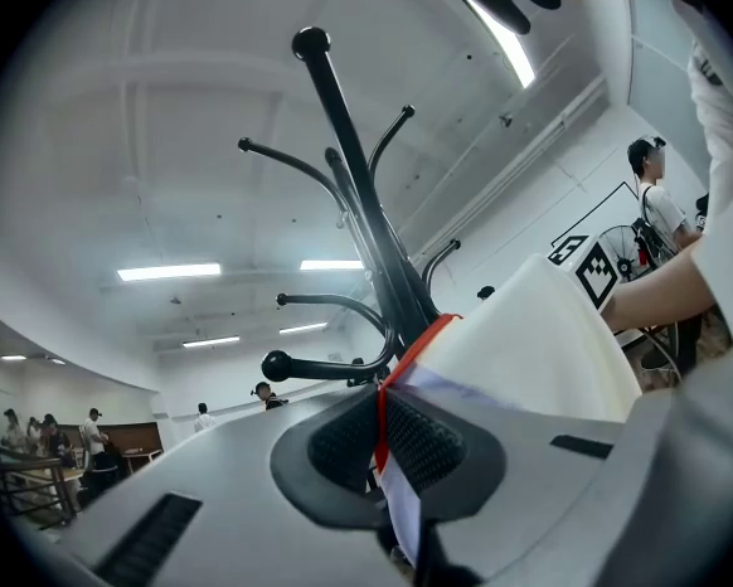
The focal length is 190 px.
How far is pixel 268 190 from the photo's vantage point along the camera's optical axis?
2.12 meters

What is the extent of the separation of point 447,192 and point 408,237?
45.18 inches

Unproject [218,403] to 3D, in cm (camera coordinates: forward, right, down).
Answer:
(354.7, -355.7, 259.0)

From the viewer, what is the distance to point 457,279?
3120 mm

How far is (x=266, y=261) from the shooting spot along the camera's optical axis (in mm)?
3057

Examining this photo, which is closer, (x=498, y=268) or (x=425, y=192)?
(x=498, y=268)

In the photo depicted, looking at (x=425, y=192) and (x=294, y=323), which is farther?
(x=294, y=323)

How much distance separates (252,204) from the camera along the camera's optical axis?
2.16 m

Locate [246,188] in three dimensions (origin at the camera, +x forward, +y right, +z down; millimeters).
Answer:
(1957, -1474, -1274)

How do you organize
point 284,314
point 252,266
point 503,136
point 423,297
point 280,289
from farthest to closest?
point 284,314 → point 280,289 → point 252,266 → point 503,136 → point 423,297

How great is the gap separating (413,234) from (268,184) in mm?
2674

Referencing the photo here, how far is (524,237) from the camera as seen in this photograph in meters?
2.17

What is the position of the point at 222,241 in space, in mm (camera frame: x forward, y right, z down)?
(2354, -2075, -749)

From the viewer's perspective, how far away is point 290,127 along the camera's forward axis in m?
1.62

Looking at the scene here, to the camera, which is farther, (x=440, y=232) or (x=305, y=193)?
(x=440, y=232)

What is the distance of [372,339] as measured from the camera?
521.8 cm

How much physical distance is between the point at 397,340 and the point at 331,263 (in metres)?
2.46

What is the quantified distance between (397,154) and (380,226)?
2966 mm

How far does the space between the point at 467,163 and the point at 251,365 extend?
634.5cm

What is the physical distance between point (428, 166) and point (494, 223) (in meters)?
1.40

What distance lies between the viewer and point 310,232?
296.5 centimetres

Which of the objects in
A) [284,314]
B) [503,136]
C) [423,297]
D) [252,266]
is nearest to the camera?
[423,297]

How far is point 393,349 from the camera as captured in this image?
0.549 ft
